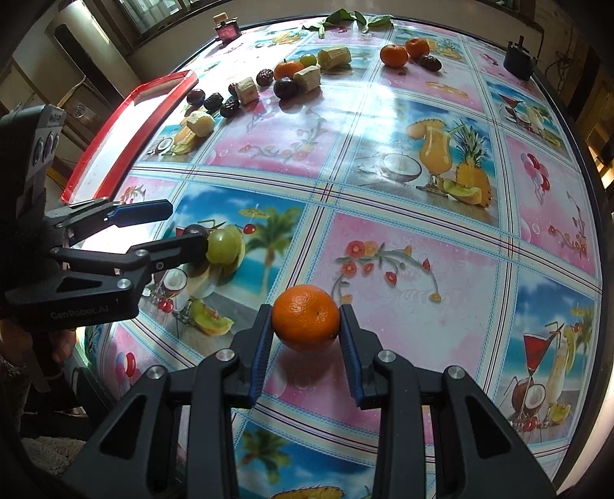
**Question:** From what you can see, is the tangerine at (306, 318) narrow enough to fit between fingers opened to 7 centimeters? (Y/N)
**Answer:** Y.

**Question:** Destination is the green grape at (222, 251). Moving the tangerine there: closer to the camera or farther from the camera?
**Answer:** Farther.

